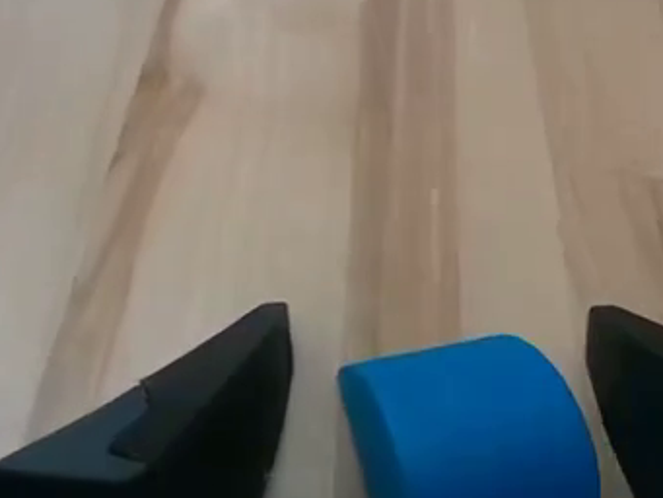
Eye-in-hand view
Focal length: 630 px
Q1. Quick one: depth of point (592, 164)? In millimeters, please.
A1. 148mm

Q2. Of point (518, 69) and point (576, 370), which is a longer way from the camera?
A2. Point (518, 69)

Q3. Give me the depth of point (212, 69). In millimeters, please.
A3. 142mm

Q4. Where along the depth axis is point (385, 166), counting from the camera? In millimeters, please.
A4. 136mm

Q5. i need the depth for point (34, 86)
In millimeters, please.
A5. 131mm

Q6. How far back from the lens is point (63, 224)? In millimeters, please.
A6. 116mm

